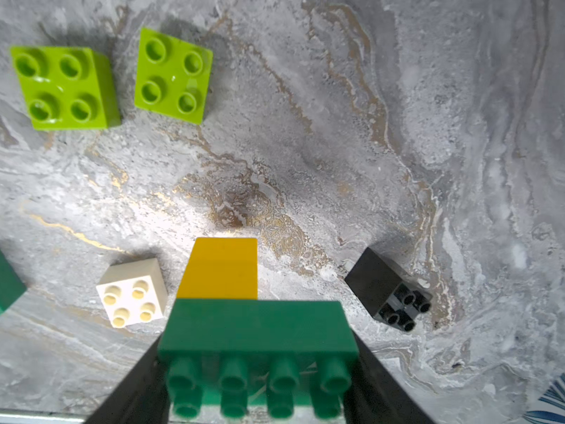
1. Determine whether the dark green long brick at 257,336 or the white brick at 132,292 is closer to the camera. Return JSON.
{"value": "dark green long brick"}
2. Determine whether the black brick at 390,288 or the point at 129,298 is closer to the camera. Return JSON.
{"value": "point at 129,298"}
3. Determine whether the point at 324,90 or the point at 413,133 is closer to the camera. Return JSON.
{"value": "point at 324,90"}
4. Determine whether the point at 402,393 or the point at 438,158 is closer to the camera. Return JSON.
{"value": "point at 402,393"}
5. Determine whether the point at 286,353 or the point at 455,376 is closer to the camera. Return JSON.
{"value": "point at 286,353"}
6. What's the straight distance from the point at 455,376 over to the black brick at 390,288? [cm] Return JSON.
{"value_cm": 21.3}
